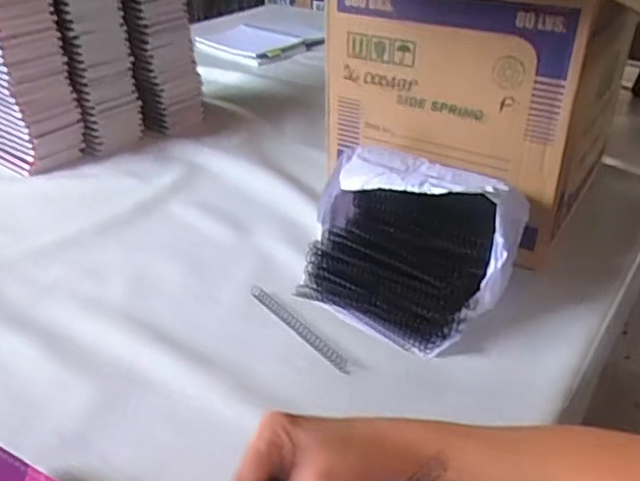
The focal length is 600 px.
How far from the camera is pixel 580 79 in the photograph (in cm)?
54.6

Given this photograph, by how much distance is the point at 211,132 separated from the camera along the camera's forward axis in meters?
1.005

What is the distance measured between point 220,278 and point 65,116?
382 millimetres

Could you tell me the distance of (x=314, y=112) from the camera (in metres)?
1.027

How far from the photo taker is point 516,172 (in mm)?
615

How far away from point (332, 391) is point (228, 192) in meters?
0.384

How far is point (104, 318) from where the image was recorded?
0.610m

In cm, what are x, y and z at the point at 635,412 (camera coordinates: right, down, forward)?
(76.0, 41.4, 143.0)

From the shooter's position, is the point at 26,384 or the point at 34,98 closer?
the point at 26,384

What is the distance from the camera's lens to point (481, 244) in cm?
58.1

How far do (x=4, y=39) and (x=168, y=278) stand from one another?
0.377 m

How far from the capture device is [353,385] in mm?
524

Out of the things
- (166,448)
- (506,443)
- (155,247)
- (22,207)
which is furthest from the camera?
(22,207)

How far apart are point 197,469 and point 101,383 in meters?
0.136

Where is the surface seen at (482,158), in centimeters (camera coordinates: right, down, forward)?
(17.1, -8.6, 62.7)

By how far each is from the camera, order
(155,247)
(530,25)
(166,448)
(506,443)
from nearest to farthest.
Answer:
(506,443), (166,448), (530,25), (155,247)

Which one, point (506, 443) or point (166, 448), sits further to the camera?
point (166, 448)

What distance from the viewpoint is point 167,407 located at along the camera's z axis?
511 millimetres

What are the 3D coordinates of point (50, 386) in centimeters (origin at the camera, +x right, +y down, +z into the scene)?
(-23.7, 12.8, 53.4)

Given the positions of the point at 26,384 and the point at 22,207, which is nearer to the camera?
the point at 26,384

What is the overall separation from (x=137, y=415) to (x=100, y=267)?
9.46 inches

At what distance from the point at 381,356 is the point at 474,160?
0.232 m

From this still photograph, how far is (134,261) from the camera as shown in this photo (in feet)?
2.283
